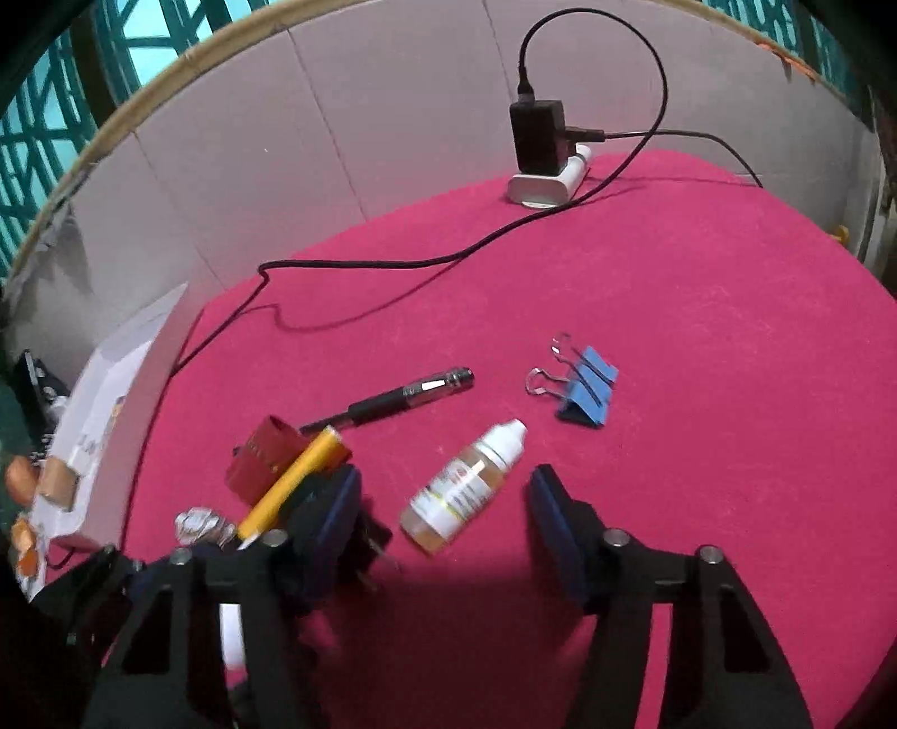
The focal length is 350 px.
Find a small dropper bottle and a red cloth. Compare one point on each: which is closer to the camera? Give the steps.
Small dropper bottle: at (466, 485), depth: about 12.1 cm
Red cloth: at (701, 337), depth: about 15.0 cm
Compare the depths: 12.1 < 15.0
Closer to the camera: small dropper bottle
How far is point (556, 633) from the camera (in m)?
0.09
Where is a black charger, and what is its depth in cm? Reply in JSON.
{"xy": [536, 138], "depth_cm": 22.7}
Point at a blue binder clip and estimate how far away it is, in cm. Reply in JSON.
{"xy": [586, 393], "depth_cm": 13.8}
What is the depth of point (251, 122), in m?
0.23
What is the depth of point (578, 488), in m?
0.12
